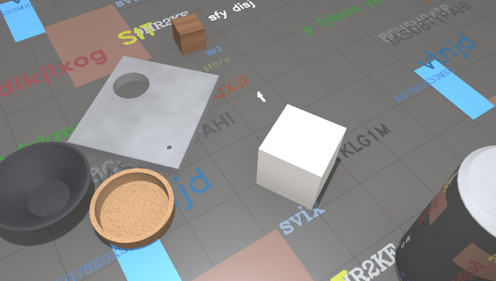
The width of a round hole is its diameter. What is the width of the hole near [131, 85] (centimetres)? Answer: Approximately 3.6 centimeters
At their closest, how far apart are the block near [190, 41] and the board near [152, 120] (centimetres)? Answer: Approximately 2.9 centimeters
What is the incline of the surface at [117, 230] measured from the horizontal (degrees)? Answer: Approximately 0°
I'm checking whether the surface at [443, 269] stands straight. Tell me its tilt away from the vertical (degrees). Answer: Approximately 0°
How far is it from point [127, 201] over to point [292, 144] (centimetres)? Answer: Approximately 14.5 centimeters
